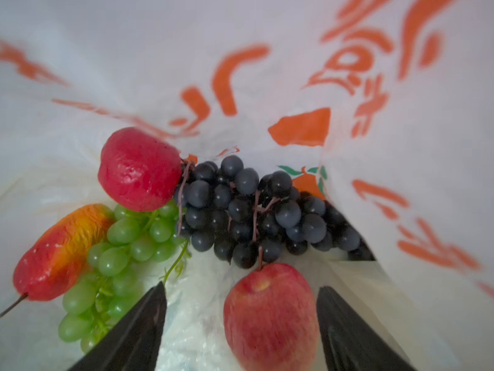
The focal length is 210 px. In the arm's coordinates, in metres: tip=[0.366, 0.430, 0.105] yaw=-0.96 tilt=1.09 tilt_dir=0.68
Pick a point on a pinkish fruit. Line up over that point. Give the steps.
Pinkish fruit: at (268, 318)
Going straight down, the gripper lands at: (250, 309)
Gap right in the image: about 0.010 m
Gap up in the image: about -0.005 m
Image right, in the arm's axes = (cos(yaw), sin(yaw)) = (cos(-0.96), sin(-0.96)) = (0.574, -0.819)
Image up, in the arm's axes = (-sin(yaw), cos(yaw)) = (0.819, 0.574)
Move = gap right * image right + gap up * image up = 0.010 * (0.574, -0.819) + (-0.005) * (0.819, 0.574) = (0.002, -0.011) m
Goal = tip + move = (0.366, 0.430) + (0.002, -0.011) = (0.368, 0.419) m
Length of the move = sqrt(0.002^2 + (-0.011)^2) = 0.011 m
Lined up before the move (within 0.02 m)? 0.011 < 0.02, so yes
